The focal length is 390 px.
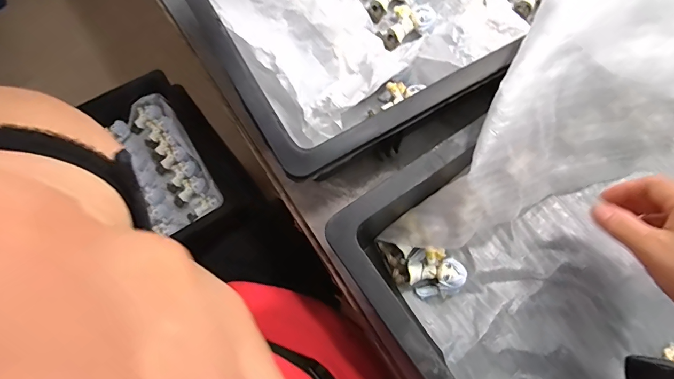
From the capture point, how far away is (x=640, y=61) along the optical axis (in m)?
0.292

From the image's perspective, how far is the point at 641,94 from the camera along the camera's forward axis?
306 millimetres

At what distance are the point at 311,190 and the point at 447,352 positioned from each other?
7.42 inches

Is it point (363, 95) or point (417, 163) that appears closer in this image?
point (417, 163)

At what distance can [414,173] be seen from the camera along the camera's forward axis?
0.281 m

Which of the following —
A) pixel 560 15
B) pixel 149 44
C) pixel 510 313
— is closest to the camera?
pixel 560 15

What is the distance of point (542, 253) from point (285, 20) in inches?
13.02

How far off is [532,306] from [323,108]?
25.0 centimetres

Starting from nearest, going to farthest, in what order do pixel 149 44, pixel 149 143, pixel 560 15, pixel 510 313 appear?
pixel 560 15, pixel 510 313, pixel 149 143, pixel 149 44

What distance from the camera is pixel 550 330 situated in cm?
32.4

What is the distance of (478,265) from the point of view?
1.110ft

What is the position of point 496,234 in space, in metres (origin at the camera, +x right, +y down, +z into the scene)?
(0.149, 0.042, 0.351)

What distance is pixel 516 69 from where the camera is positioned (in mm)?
270

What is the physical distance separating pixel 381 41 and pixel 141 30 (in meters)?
1.931

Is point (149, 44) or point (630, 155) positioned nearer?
point (630, 155)

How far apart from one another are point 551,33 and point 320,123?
0.603ft

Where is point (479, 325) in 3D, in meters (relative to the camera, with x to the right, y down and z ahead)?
(0.122, 0.116, 0.319)

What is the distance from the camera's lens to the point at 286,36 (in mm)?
402

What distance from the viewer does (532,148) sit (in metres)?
0.298

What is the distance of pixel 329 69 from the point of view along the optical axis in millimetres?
376

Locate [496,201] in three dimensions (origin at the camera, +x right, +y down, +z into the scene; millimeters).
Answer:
(127, 10, 301)

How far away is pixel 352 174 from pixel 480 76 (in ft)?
0.461

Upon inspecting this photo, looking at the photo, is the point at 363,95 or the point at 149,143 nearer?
the point at 363,95
